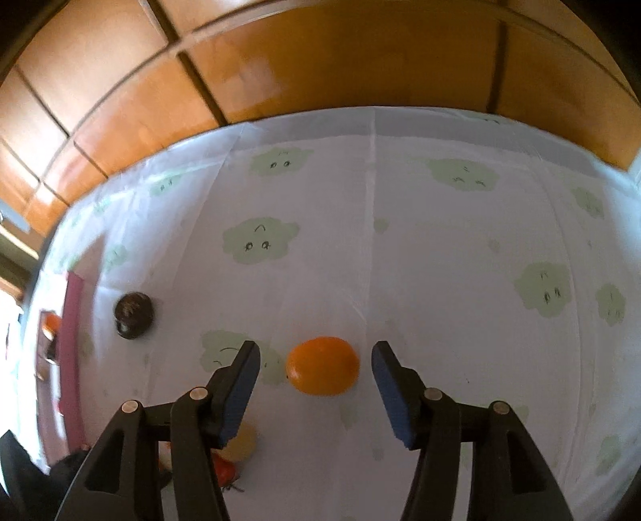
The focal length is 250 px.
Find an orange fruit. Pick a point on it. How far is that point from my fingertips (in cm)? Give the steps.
Where the fingertips would meet: pixel (317, 347), depth ≈ 12.9 cm
Orange fruit: pixel (323, 366), depth ≈ 11.9 cm
Forward = object depth − fingertip depth = 11.9 − 12.9 = -1.0 cm
Right of the fingertips ≈ 0.3 cm
Down from the fingertips ≈ 0.7 cm
Total distance = √(forward² + right² + down²) = √((-1.0)² + 0.3² + 0.7²) = 1.3 cm
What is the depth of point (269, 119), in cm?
26.9
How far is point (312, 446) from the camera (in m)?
0.13
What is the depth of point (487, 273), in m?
0.14
